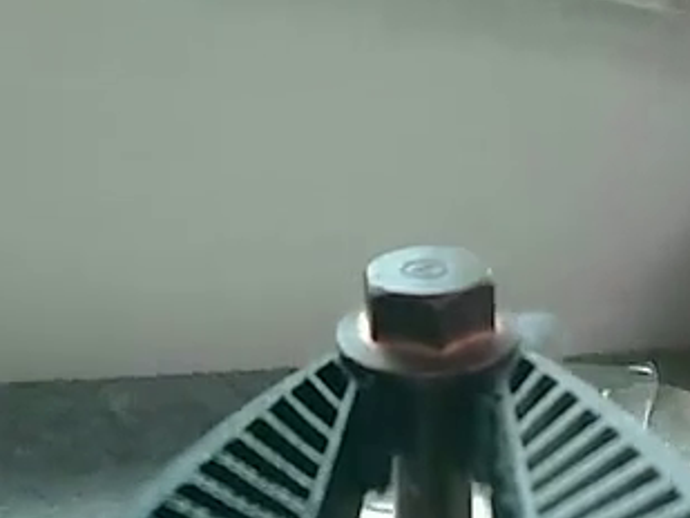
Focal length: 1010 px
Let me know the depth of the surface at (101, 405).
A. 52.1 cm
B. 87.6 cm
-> A. 52.1 cm
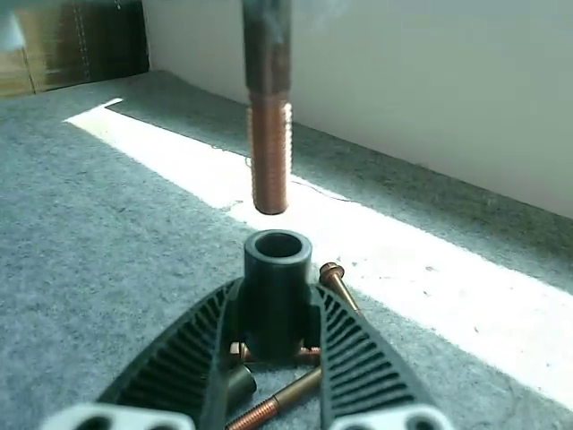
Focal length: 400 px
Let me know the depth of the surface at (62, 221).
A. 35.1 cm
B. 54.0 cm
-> A. 35.1 cm
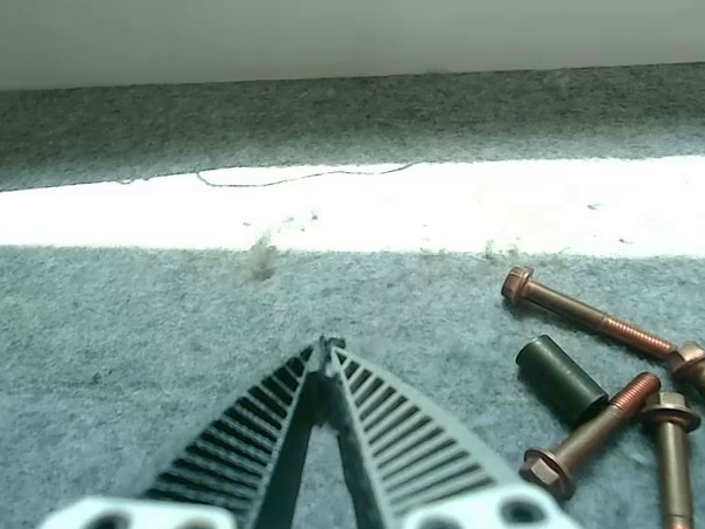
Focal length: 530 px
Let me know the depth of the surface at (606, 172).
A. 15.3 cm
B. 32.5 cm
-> B. 32.5 cm
